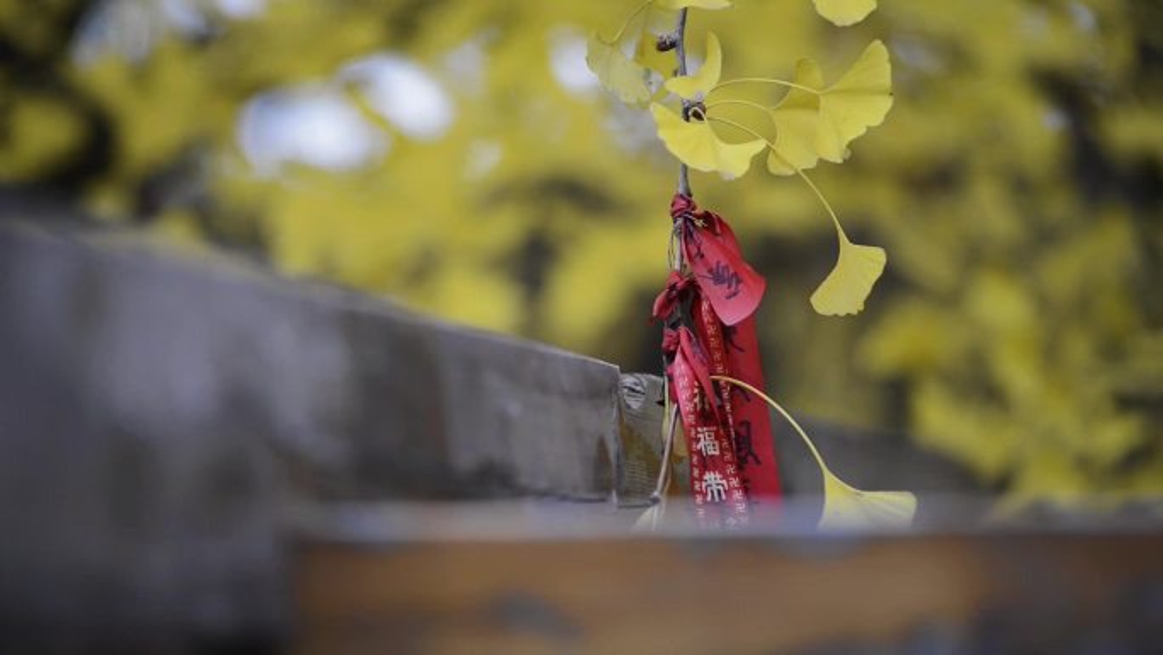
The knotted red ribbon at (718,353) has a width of 4.3 centimeters.
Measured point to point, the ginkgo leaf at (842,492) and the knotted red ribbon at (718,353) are 9.1 centimeters apart.
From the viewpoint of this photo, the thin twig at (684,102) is 98.7 centimeters away.
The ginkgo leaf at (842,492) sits 93.2 centimeters from the camera.
